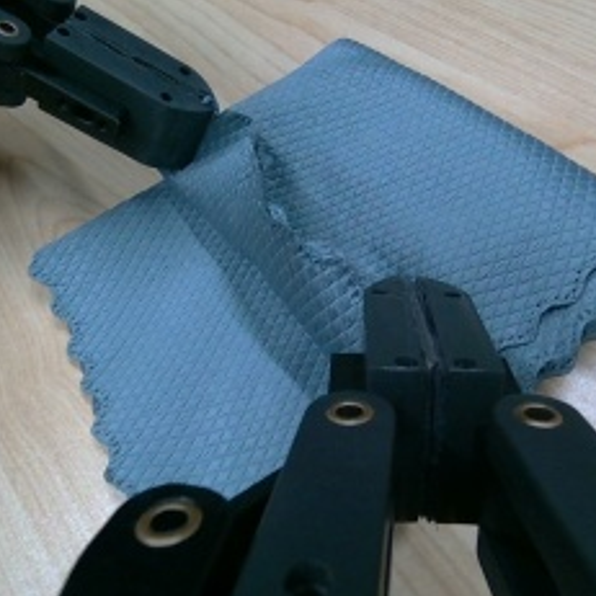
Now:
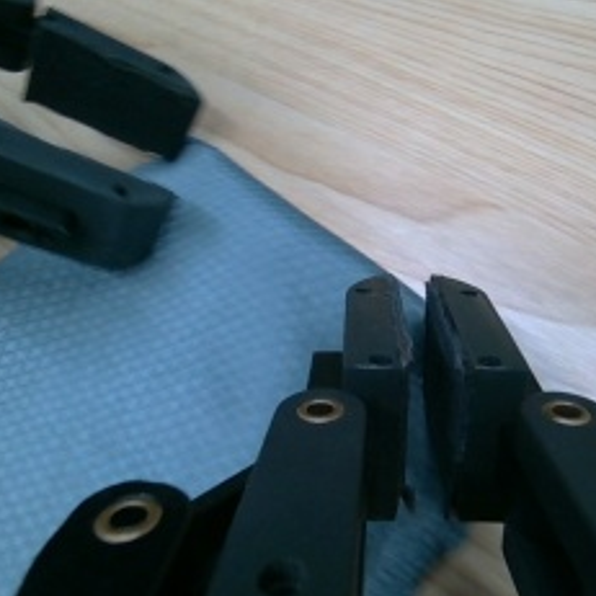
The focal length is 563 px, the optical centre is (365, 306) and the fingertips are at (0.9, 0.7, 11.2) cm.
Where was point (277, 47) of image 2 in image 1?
[422, 10]
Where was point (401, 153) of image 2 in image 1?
[528, 98]
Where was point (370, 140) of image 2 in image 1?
[502, 87]
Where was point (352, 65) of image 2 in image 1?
[486, 29]
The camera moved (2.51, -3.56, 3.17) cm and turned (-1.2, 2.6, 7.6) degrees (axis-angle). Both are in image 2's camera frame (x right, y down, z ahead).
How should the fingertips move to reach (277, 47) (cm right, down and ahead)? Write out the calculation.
In image 1: (422, 10)
Lens distortion: small
With the camera's turn undone = (422, 10) rotated by (1.2, -2.6, -7.6) degrees = (356, -8)
Disparity in x = 356 − 277 = 79 px
Pixels from centre = 356 − 365 = -9 px
Depth = (focal length × move right − pixels from centre × move ahead) ÷ disparity = (563 × 2.51 − (-9) × 3.17) ÷ 79 = (1413.13 − (-28.53)) ÷ 79 = 1441.66 ÷ 79 = 18.2 cm
Right of the camera = (x − centre x) × depth ÷ focal length = (277 − 365) × 18.2 ÷ 563 = -2.8 cm
Down from the camera = (y − centre y) × depth ÷ focal length = (47 − 306) × 18.2 ÷ 563 = -8.4 cm
From the fingertips = (right, down, depth) − fingertips = (-2.8, -8.4, 18.2) − (0.9, 0.7, 11.2) = (-3.7, -9.1, 7.0) cm
Would closing now pinch that exact spot? no
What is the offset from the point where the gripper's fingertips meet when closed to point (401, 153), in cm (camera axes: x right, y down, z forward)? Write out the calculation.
In image 1: (528, 98)
Lens distortion: small
With the camera's turn undone = (528, 98) rotated by (1.2, -2.6, -7.6) degrees = (472, 69)
Disparity in y = 69 − 153 = -84 px
Pixels from centre = 69 − 306 = -237 px
Depth = (focal length × move down − pixels from centre × move ahead) ÷ disparity = (563 × (-3.56) − (-237) × 3.17) ÷ (-84) = (-2004.28 − (-751.29)) ÷ (-84) = -1252.99 ÷ (-84) = 14.9 cm
Right of the camera = (x − centre x) × depth ÷ focal length = (401 − 365) × 14.9 ÷ 563 = 1.0 cm
Down from the camera = (y − centre y) × depth ÷ focal length = (153 − 306) × 14.9 ÷ 563 = -4.0 cm
From the fingertips = (right, down, depth) − fingertips = (1.0, -4.0, 14.9) − (0.9, 0.7, 11.2) = (0.1, -4.7, 3.7) cm
Would closing now pinch that exact spot? no
